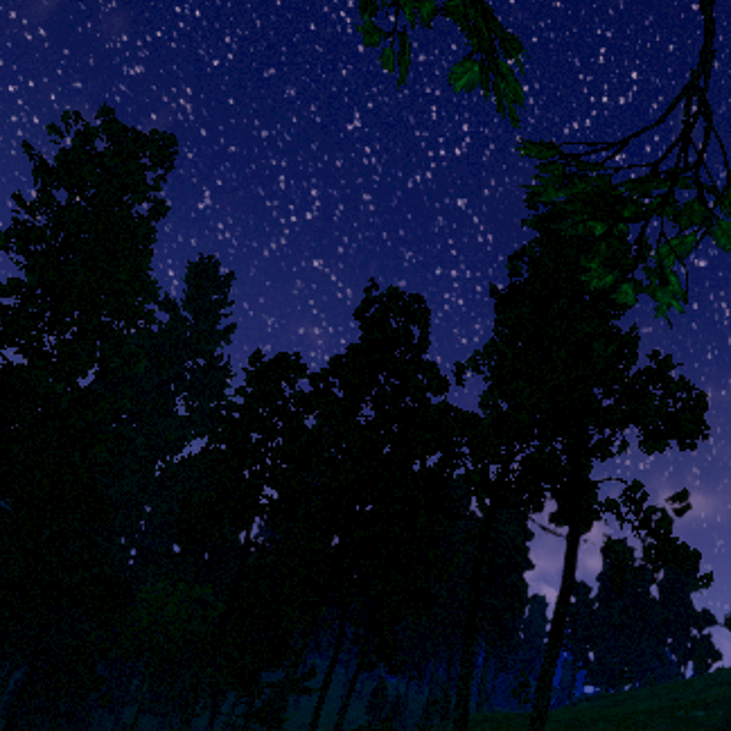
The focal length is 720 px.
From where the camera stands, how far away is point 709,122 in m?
2.22

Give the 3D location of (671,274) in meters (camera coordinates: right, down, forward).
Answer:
(1.04, -0.30, 2.39)

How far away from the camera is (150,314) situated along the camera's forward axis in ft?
194

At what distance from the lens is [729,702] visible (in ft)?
138

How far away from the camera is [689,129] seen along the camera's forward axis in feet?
7.13

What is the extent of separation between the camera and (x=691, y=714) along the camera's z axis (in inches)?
1663

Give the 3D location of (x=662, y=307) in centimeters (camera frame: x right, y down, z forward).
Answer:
(108, -20, 255)

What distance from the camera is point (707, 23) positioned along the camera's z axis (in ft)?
6.53

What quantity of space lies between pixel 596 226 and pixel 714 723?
46127 millimetres

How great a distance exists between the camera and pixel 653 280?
2515 mm

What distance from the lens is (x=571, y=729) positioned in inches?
1722

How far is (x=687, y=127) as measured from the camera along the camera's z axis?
2.35 metres

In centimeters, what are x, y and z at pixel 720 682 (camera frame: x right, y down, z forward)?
(2594, 2303, 4828)
